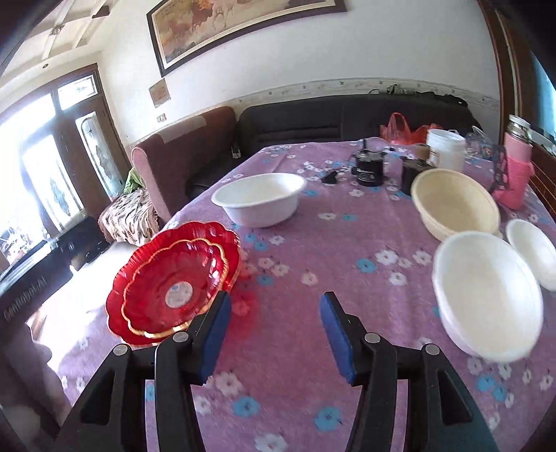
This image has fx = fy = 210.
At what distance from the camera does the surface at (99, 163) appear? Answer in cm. 213.0 cm
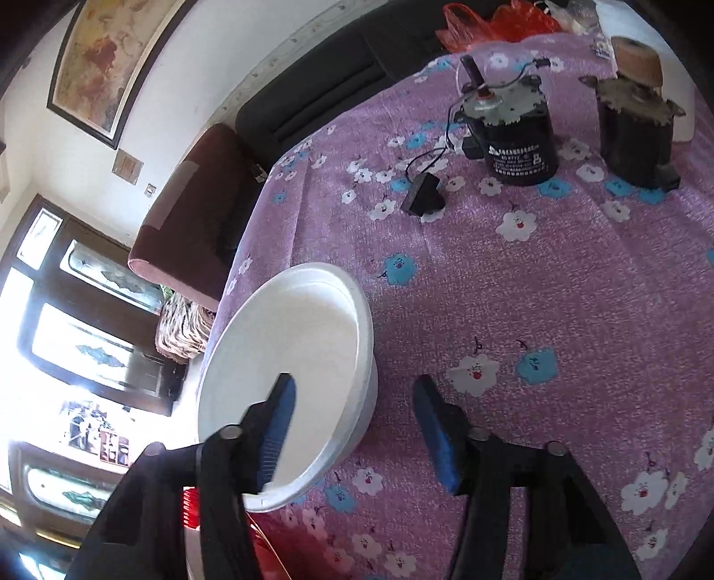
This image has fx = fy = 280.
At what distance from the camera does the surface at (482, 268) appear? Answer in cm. 14.5 cm
